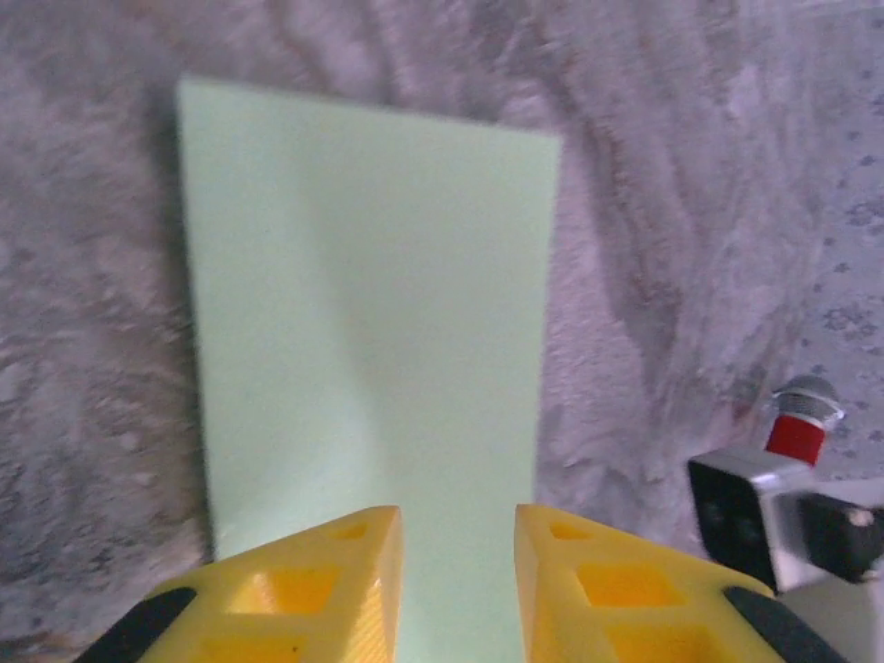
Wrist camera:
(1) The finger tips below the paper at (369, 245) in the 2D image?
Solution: Yes.
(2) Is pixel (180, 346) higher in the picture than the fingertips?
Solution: Yes.
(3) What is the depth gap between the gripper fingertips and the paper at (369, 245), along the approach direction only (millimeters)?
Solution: 35 mm.
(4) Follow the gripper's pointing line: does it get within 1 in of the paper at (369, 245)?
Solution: No.
